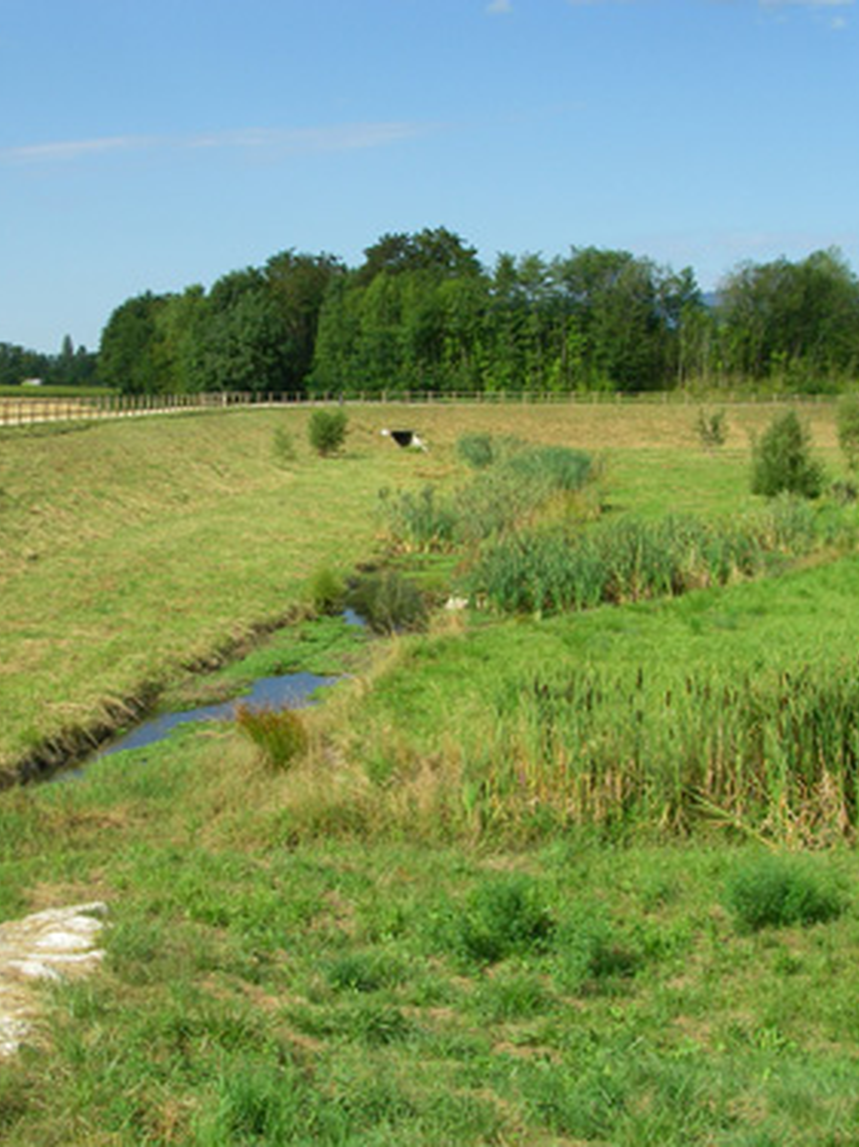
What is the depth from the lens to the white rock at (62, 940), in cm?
883.6
